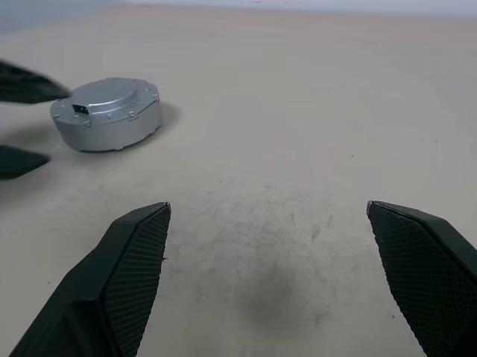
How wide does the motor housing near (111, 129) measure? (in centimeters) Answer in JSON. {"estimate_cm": 8.5}
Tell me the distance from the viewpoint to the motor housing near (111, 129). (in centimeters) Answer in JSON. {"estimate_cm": 23.3}
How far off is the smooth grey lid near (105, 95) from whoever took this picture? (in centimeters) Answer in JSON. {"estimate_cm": 24.1}
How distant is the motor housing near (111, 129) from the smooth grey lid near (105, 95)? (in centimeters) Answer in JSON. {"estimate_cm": 3.1}
